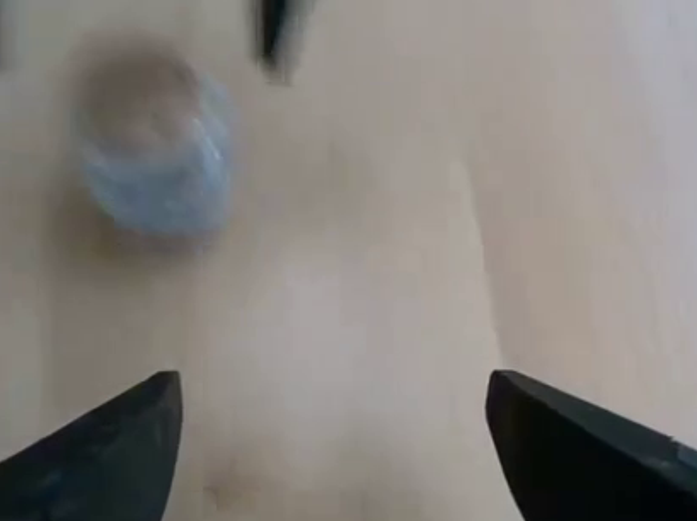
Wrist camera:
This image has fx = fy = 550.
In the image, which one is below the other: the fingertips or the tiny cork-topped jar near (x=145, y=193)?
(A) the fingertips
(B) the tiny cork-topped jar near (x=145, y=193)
A
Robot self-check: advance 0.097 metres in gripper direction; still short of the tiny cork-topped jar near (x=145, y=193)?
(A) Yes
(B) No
B
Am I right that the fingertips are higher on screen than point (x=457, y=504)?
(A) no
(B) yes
B
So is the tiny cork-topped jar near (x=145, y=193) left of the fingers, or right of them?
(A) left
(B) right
A
